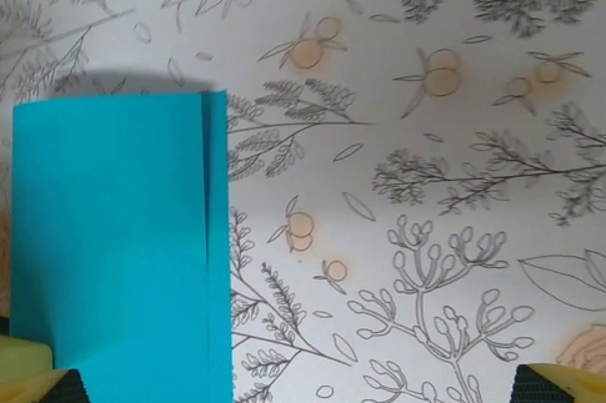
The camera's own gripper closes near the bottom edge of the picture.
end effector tip to the blue paper at [120, 285] distance:
0.12 metres
